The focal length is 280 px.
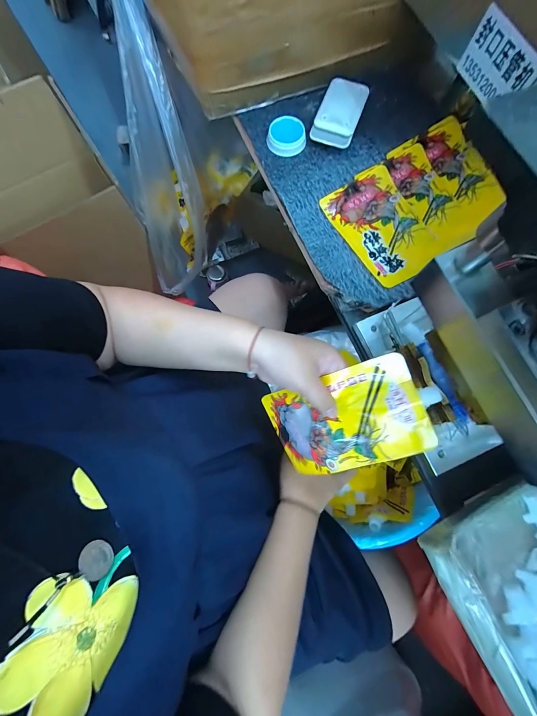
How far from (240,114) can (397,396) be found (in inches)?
20.01

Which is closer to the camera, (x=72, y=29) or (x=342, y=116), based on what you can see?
(x=342, y=116)

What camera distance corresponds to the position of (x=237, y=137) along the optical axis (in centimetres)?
79.5

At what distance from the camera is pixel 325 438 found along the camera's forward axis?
0.340 metres

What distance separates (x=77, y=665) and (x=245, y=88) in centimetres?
66.2

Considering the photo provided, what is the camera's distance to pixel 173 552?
9.17 inches

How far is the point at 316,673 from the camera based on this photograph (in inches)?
31.64

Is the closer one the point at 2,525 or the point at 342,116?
the point at 2,525

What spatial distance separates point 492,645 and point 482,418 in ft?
0.756

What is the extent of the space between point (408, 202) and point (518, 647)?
0.553 m

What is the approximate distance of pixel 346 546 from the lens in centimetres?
47.3

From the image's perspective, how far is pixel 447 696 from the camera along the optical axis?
32.01 inches

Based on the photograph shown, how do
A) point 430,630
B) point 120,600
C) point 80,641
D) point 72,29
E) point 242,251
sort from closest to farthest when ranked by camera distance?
point 80,641 → point 120,600 → point 430,630 → point 242,251 → point 72,29

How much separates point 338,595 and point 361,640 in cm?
7.3

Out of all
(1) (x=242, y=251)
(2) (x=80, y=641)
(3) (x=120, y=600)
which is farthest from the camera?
(1) (x=242, y=251)

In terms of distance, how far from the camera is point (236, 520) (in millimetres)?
322

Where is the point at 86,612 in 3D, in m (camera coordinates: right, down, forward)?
(-0.117, 0.163, 0.182)

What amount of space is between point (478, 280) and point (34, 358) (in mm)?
365

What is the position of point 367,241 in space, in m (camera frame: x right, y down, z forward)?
(0.146, -0.173, 0.421)

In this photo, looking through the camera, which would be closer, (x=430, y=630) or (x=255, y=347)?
(x=255, y=347)

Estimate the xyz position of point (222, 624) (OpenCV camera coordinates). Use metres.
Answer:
(-0.054, 0.310, 0.330)

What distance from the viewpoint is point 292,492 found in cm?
41.7

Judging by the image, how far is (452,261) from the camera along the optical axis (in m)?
0.232
